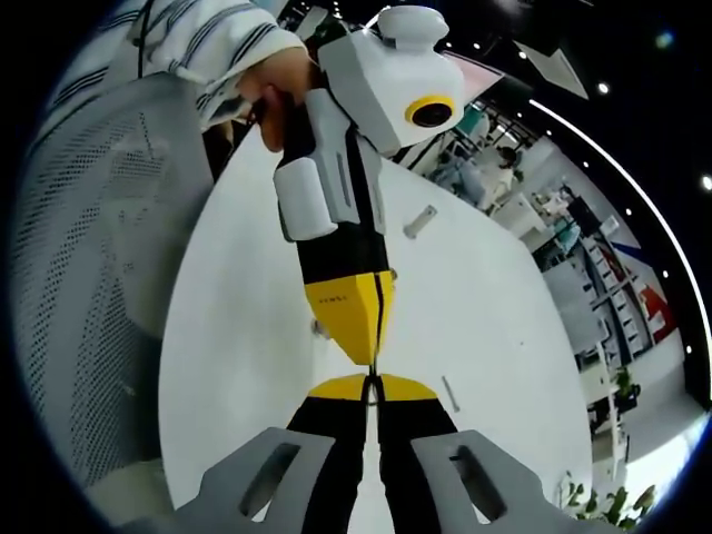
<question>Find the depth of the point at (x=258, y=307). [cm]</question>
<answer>approximately 19.9 cm</answer>
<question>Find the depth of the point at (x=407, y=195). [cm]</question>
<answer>approximately 49.3 cm</answer>
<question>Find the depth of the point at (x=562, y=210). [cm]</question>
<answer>approximately 302.4 cm</answer>
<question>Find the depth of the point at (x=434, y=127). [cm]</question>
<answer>approximately 11.3 cm</answer>
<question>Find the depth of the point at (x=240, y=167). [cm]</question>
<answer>approximately 28.2 cm</answer>
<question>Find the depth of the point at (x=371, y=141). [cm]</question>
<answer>approximately 12.8 cm</answer>
